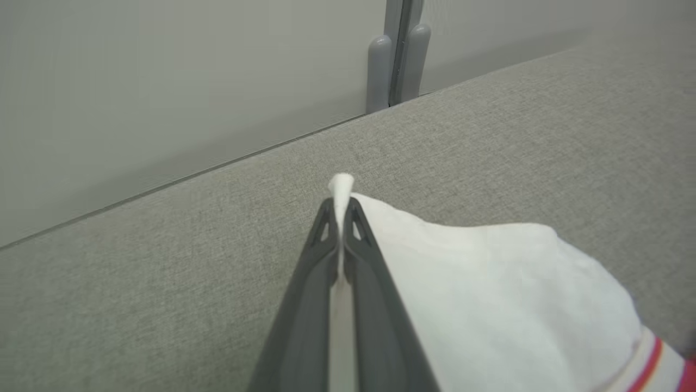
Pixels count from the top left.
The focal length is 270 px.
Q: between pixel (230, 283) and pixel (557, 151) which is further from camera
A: pixel (557, 151)
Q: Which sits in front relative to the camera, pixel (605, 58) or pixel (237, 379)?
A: pixel (237, 379)
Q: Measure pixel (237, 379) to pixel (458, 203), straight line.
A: 129 millimetres
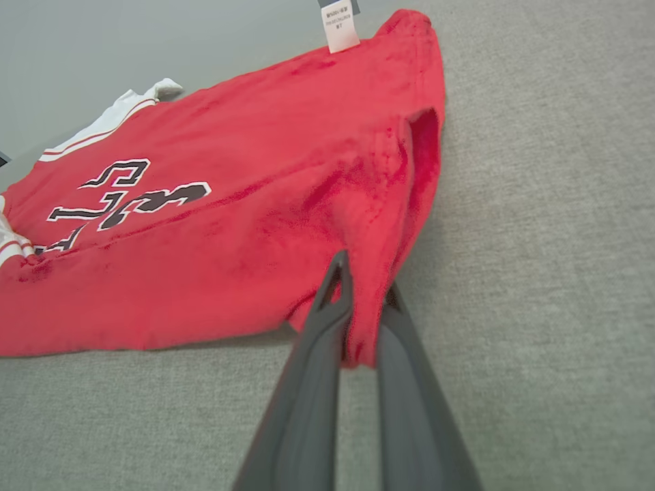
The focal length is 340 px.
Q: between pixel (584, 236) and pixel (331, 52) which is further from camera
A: pixel (331, 52)
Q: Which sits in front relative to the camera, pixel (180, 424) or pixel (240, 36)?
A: pixel (180, 424)
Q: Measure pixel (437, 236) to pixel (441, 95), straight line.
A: 89 millimetres
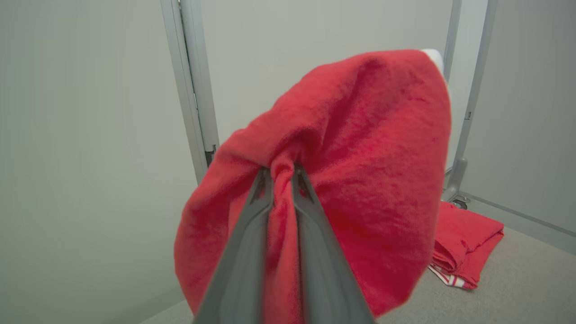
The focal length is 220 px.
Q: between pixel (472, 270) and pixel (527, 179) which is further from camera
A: pixel (527, 179)
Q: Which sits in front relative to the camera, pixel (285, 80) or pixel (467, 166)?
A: pixel (285, 80)
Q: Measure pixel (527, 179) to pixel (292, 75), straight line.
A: 959 millimetres
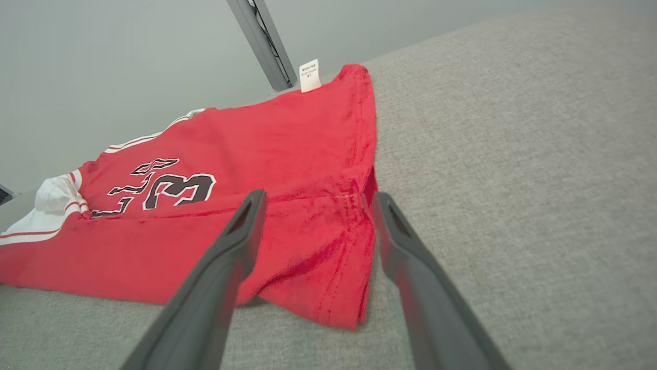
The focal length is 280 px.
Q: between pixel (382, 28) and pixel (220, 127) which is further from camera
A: pixel (382, 28)
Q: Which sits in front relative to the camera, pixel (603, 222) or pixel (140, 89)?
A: pixel (603, 222)
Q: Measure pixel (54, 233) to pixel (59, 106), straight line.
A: 604 millimetres
